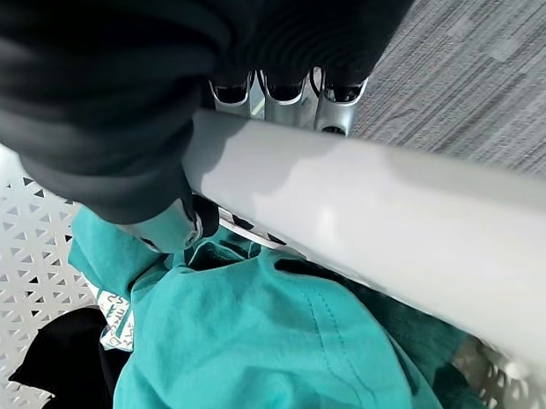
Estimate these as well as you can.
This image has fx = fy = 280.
| the spot at (345, 162) camera distance | 0.07 m |
| viewer distance to the spot at (155, 141) | 0.06 m |
| camera depth of the spot at (228, 370) | 0.11 m |
| nearer of the spot at (158, 164) and the spot at (456, 363) | The spot at (158, 164) |
| distance from camera to the spot at (173, 8) | 0.05 m |
| measured depth of the spot at (416, 209) | 0.07 m |
